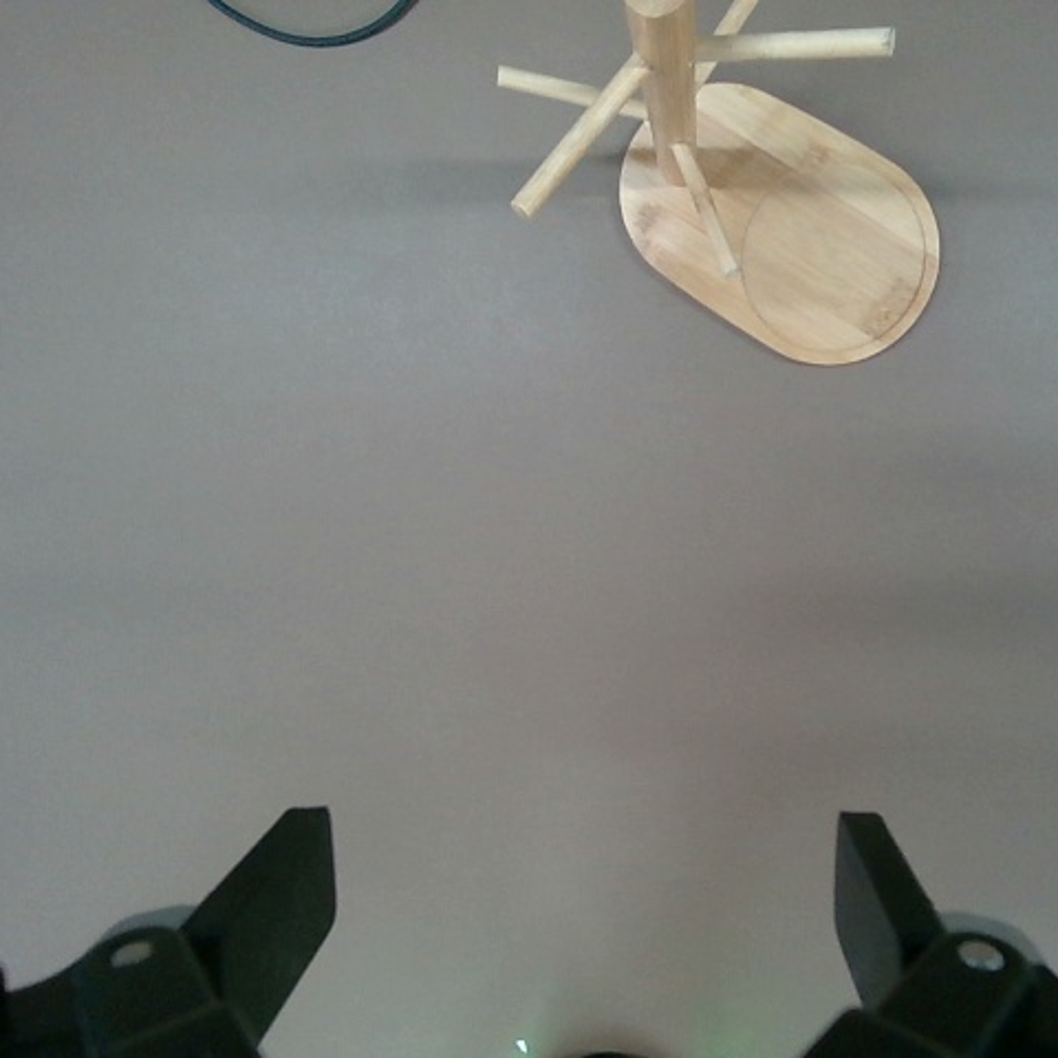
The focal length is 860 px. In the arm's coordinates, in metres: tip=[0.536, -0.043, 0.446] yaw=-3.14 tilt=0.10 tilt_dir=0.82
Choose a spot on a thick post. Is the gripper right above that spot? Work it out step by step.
Thick post: at (671, 42)
Going straight down, the gripper lands at: (666, 524)
Offset right in the image ≈ 0.013 m
Offset up in the image ≈ 0.214 m
Image right, in the arm's axes = (cos(yaw), sin(yaw)) = (cos(-3.14), sin(-3.14)) = (-1.000, -0.002)
Image up, in the arm's axes = (-sin(yaw), cos(yaw)) = (0.002, -1.000)
Move = offset right · image right + offset up · image up = 0.013 · (-1.000, -0.002) + 0.214 · (0.002, -1.000) = (-0.013, -0.214) m
Target = tip + move = (0.536, -0.043) + (-0.013, -0.214) = (0.523, -0.257) m
Length of the move = √((-0.013)² + (-0.214)²) = 0.214 m
Lined up (within 0.02 m)? 0.214 ≥ 0.02, so no
